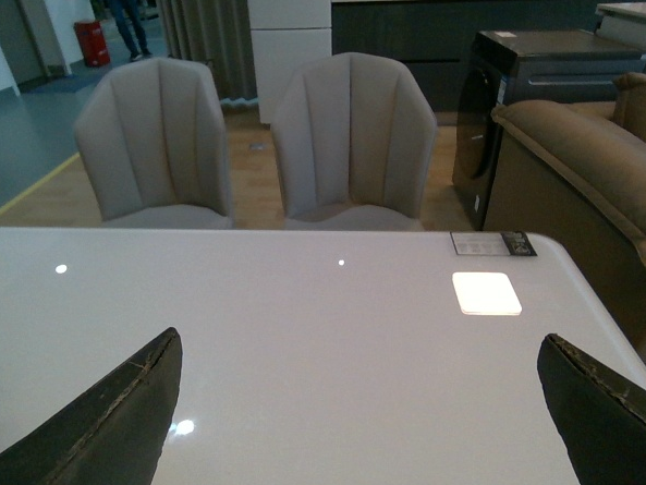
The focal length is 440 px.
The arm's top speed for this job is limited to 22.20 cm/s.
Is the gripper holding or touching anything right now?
No, the dark fingers are open and nothing is between them but the view of the tabletop.
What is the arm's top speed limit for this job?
22.20 cm/s
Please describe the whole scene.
A glossy white table fills the lower part of the view, with two light upholstered chairs on its far side and a small card near its far right corner. A brown padded seat and a dark appliance are on the right, and a person's legs and a red container can be seen in the back left. Dark gripper fingers come in from both lower sides.
From the label at 491,242, how far is the spot at 423,101? Reply in plain English.
That's roughly 0.537 m.
Ranking the spot at 634,363 and the spot at 423,101 by distance from the camera, which comes out farther? Reply in plain English.
It would be the spot at 423,101.
How far is the spot at 582,188 from where the picture was taken? Reply in plain English.
Maybe 1.172 m.
Which of the label at 491,242 or the spot at 199,81 is the shorter distance from the camera? Reply in plain English.
Looks like the label at 491,242.
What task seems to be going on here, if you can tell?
No clear task; possibly approaching a tabletop
